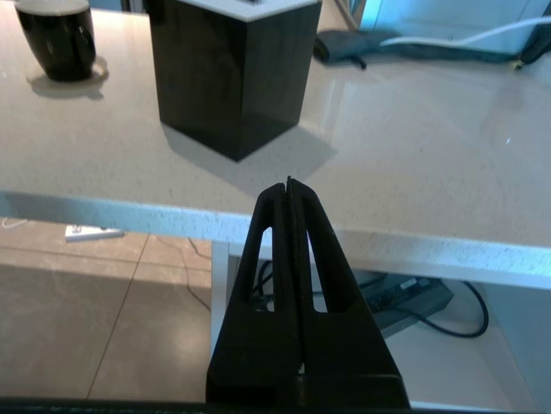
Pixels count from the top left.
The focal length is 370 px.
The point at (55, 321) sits 107.7 cm from the camera.
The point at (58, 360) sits 99.6 cm from the camera.
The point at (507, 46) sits 77.7 cm from the camera.
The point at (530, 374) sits 68.4 cm from the camera.
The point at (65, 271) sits 120.9 cm from the camera.
